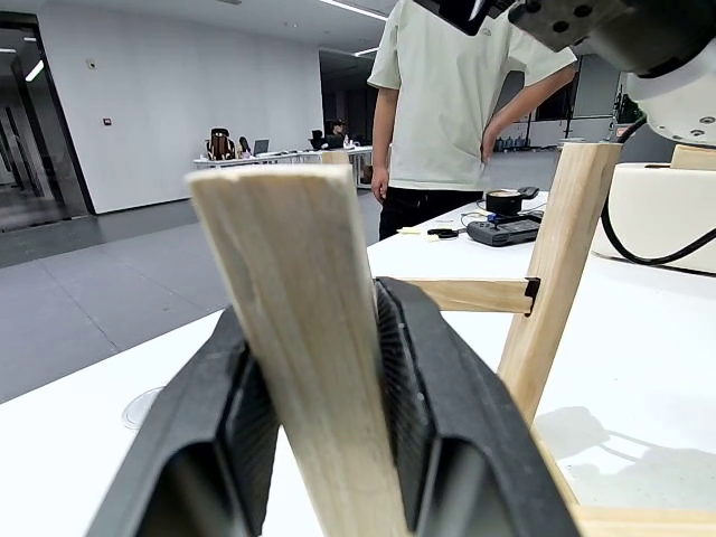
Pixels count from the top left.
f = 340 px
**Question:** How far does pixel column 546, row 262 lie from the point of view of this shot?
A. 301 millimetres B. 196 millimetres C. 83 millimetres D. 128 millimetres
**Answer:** B

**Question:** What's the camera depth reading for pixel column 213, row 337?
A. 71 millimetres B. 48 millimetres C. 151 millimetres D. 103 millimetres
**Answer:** A

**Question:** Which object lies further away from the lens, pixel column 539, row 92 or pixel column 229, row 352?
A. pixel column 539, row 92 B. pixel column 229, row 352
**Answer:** A

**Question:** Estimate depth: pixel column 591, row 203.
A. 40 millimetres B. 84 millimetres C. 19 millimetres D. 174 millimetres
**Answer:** D

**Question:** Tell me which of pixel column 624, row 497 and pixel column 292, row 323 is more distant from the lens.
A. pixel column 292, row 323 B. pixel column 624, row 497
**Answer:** B

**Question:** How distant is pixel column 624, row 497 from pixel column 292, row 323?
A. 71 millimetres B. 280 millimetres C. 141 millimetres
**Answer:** B

